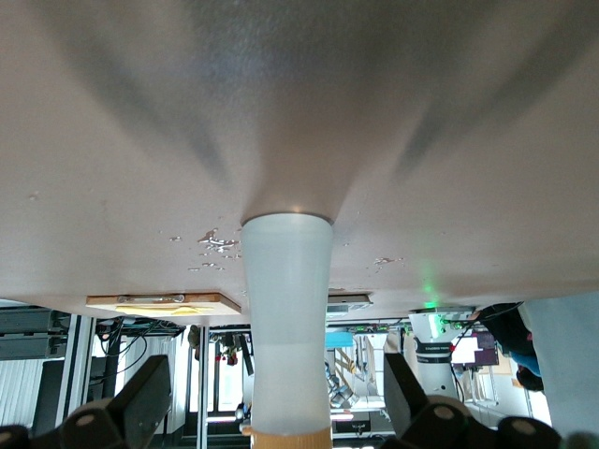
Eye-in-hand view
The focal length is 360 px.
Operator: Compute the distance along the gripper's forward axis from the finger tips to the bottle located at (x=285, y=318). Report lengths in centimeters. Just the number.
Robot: 7
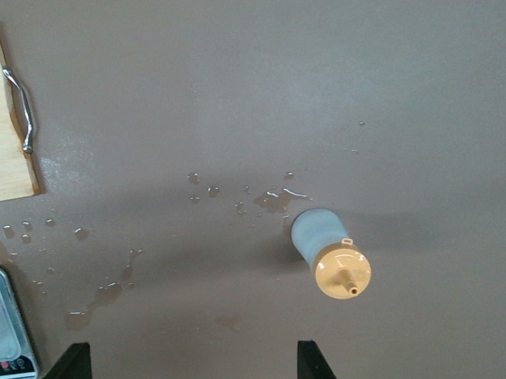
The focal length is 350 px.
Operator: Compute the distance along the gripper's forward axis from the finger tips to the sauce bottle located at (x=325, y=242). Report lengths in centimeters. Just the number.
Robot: 22
